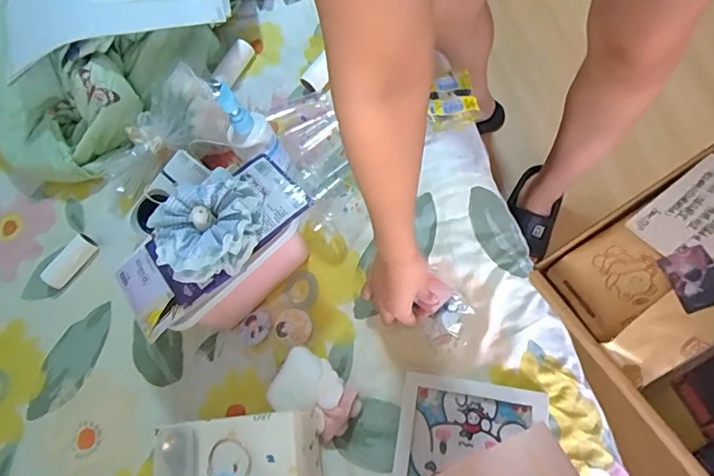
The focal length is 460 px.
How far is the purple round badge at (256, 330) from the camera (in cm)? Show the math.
Edges: (242, 341), (269, 315)
True size ≈ 6.0 cm
Apparent size = √((269 − 242)² + (341 − 315)²) = 37 px
Distance from the camera = focal length × true size ÷ apparent size = 460 × 6.0 ÷ 37 = 74.6 cm
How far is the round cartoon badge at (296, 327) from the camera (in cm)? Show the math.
Edges: (274, 327), (313, 327)
True size ≈ 5.8 cm
Apparent size = 313 − 274 = 39 px
Distance from the camera = focal length × true size ÷ apparent size = 460 × 5.8 ÷ 39 = 68.4 cm
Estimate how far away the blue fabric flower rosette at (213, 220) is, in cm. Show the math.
Edges: (211, 173), (210, 281)
True size ≈ 13.5 cm
Apparent size = √((211 − 210)² + (281 − 173)²) = 108 px
Distance from the camera = focal length × true size ÷ apparent size = 460 × 13.5 ÷ 108 = 57.5 cm
